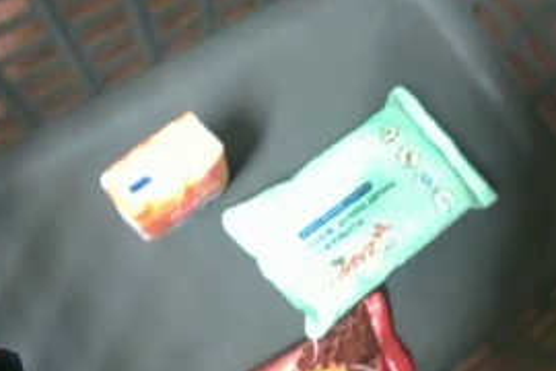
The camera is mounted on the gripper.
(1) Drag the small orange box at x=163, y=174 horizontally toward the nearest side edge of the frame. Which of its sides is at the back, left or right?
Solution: Right.
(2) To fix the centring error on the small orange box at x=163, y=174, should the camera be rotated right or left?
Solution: Left.
